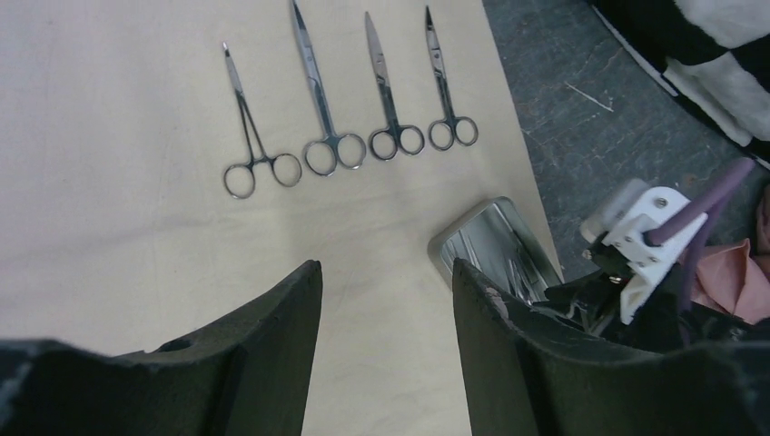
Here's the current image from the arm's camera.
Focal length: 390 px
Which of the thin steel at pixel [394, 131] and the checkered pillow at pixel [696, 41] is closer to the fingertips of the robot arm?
thin steel

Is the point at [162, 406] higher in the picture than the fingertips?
no

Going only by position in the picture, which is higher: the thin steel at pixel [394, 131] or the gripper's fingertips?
the thin steel at pixel [394, 131]

